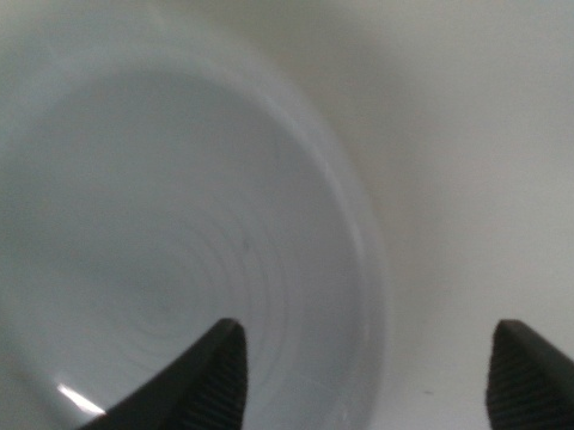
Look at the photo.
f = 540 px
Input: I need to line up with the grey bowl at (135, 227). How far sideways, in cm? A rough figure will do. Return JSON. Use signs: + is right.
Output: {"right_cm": -8}
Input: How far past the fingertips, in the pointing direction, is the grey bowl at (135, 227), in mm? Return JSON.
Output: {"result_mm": 79}
